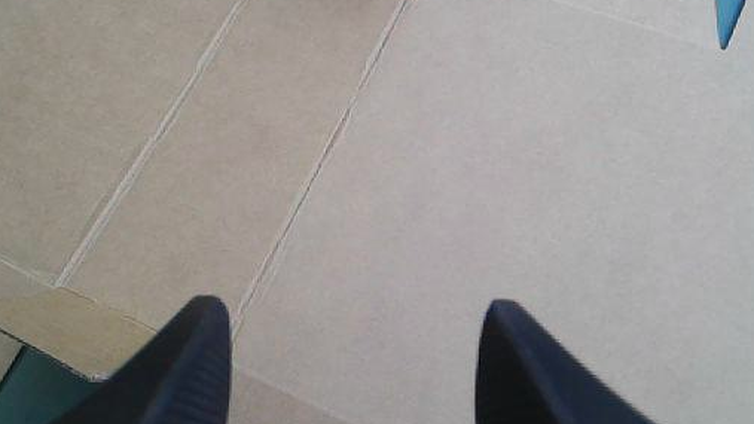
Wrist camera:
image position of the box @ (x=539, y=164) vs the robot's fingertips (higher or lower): Higher
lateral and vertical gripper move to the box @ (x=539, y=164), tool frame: Right by 105mm, down by 74mm
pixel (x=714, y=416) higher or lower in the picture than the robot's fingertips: Lower
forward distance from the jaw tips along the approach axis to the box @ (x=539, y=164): 277mm
